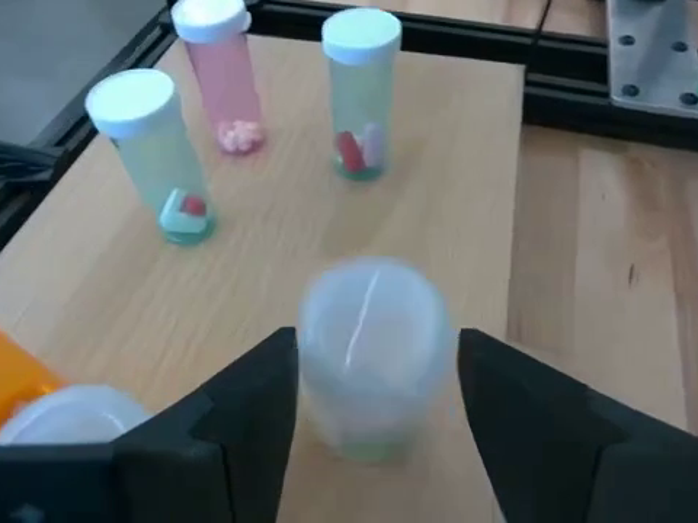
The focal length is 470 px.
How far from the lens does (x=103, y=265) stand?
0.587 feet

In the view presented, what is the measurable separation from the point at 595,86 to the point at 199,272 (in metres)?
0.245

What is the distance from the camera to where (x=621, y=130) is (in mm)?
272

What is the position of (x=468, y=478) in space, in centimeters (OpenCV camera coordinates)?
(3.3, 6.1, 13.1)

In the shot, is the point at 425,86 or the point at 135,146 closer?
the point at 135,146

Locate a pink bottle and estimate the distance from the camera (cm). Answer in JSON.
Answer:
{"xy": [220, 66], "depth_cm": 17.7}

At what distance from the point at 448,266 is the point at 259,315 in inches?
2.77

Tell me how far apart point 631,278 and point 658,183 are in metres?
0.070

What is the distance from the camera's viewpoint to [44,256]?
18.2cm

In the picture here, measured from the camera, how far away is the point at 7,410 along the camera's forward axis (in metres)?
0.104

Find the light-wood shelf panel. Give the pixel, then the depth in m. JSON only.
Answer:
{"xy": [464, 191], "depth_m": 0.195}

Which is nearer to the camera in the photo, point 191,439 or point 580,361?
point 191,439

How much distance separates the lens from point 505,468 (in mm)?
82

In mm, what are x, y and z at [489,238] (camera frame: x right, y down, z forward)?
(53, -9, 180)

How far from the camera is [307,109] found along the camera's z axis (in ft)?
0.749

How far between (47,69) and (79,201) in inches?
81.95

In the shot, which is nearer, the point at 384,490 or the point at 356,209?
the point at 384,490

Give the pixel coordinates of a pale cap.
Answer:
(370,349)

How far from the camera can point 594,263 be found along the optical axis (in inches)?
9.01

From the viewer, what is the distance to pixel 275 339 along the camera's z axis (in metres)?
0.097
